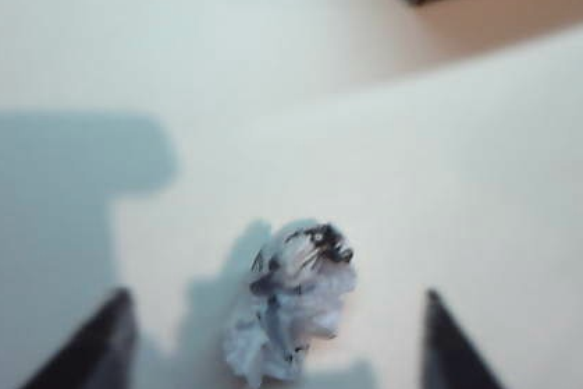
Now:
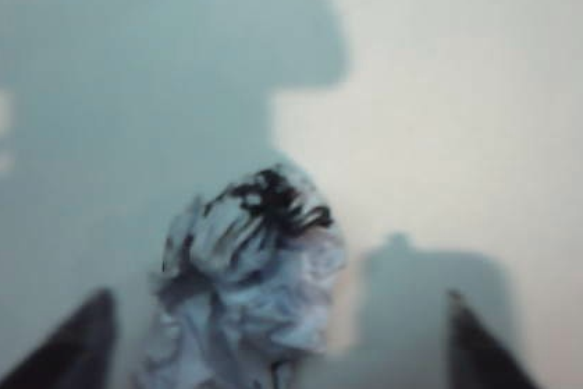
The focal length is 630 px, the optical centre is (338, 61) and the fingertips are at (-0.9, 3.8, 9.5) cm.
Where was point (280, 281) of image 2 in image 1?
[318, 290]
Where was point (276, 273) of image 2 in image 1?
[315, 287]
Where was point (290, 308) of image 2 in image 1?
[325, 304]
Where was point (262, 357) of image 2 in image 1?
[297, 338]
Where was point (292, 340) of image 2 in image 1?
[324, 323]
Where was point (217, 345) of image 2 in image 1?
[271, 326]
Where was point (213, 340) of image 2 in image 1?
[269, 324]
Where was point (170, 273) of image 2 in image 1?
[263, 273]
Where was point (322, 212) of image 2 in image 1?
[349, 253]
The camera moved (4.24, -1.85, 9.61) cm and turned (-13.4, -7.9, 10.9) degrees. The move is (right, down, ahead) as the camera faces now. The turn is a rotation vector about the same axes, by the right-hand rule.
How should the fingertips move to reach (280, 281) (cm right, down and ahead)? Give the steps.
Match in image 1: (318, 290)
Lens distortion: small
Corrected for the turn = (318, 290) rotated by (13.4, 7.9, -10.9) degrees = (432, 127)
Disparity in y = 127 - 281 = -154 px
Pixels from centre = 127 - 61 = 66 px
Depth = (focal length * move down - pixels from centre * move ahead) / disparity = (630 * (-1.85) - 66 * 9.61) / (-154) = (-1165.5 - 634.26) / (-154) = -1799.76 / (-154) = 11.7 cm
Right of the camera = (x - centre x) * depth / focal length = (280 - 338) * 11.7 / 630 = -1.1 cm
Down from the camera = (y - centre y) * depth / focal length = (281 - 61) * 11.7 / 630 = 4.1 cm
From the fingertips = (right, down, depth) - fingertips = (-1.1, 4.1, 11.7) - (-0.9, 3.8, 9.5) = (-0.2, 0.3, 2.2) cm
Between the fingers? no
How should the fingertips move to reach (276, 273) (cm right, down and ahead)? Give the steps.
Match in image 1: (315, 287)
Lens distortion: small
Corrected for the turn = (315, 287) rotated by (13.4, 7.9, -10.9) degrees = (429, 125)
Disparity in x = 429 - 276 = 153 px
Pixels from centre = 429 - 338 = 91 px
Depth = (focal length * move right - pixels from centre * move ahead) / disparity = (630 * 4.24 - 91 * 9.61) / 153 = (2671.2 - 874.51) / 153 = 1796.69 / 153 = 11.7 cm
Right of the camera = (x - centre x) * depth / focal length = (276 - 338) * 11.7 / 630 = -1.2 cm
Down from the camera = (y - centre y) * depth / focal length = (273 - 61) * 11.7 / 630 = 3.9 cm
From the fingertips = (right, down, depth) - fingertips = (-1.2, 3.9, 11.7) - (-0.9, 3.8, 9.5) = (-0.3, 0.1, 2.2) cm
Between the fingers? no
